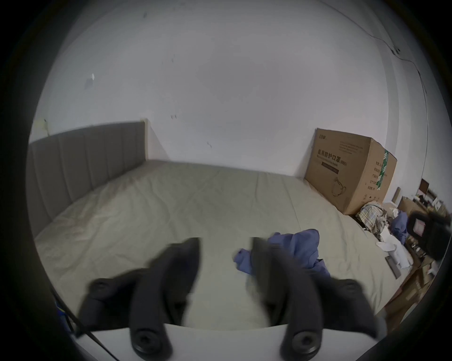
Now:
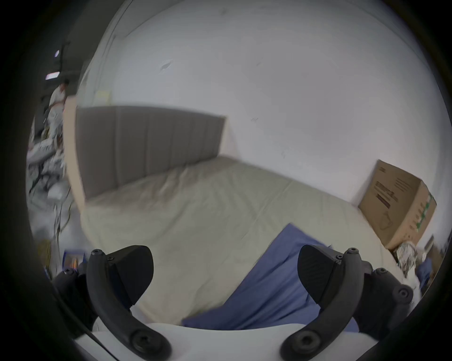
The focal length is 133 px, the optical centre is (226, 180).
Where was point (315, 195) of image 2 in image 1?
[250, 177]
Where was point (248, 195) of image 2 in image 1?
[166, 196]
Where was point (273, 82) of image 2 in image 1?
[188, 72]
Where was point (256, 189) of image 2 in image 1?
[178, 187]
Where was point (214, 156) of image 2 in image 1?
[140, 162]
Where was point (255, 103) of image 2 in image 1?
[172, 98]
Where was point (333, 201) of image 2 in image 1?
[273, 178]
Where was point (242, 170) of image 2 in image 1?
[167, 170]
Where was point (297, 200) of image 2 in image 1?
[225, 188]
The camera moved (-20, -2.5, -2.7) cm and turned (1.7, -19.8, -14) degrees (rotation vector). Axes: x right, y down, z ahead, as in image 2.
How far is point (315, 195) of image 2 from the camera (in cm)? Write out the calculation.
Same point in image 1: (250, 177)
Lens distortion: too large to triangulate
Depth ≈ 90.5 cm
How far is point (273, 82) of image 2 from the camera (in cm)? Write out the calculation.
Same point in image 1: (188, 72)
Lens distortion: too large to triangulate
Depth ≈ 90.2 cm
